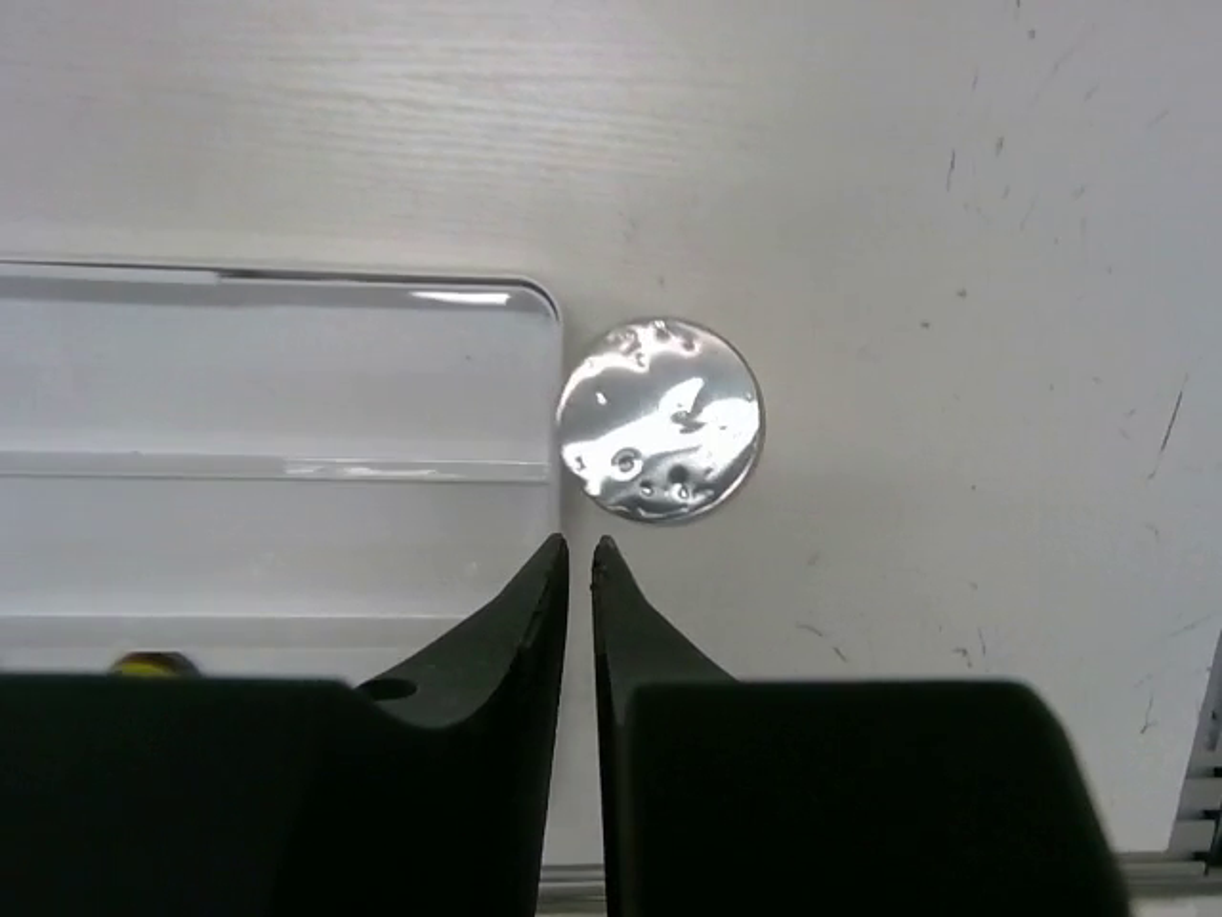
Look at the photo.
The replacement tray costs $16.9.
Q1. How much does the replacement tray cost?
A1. The replacement tray costs $16.9.

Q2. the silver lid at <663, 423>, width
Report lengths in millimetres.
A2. About 98 mm, judging by the image.

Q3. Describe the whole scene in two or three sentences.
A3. A round, shiny silver disc with a dented surface lies just to the right of a clear or pale tray with rounded corners. Two dark gripper fingers reach in from the bottom of the view, and a small yellow and dark object is partly hidden behind the left one. The background is a pale surface with scattered dark scuffs and specks.

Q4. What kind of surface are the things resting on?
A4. They are resting on a pale, whitish flat surface with some scuff marks.

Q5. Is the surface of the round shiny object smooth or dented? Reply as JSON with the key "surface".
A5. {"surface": "dented"}

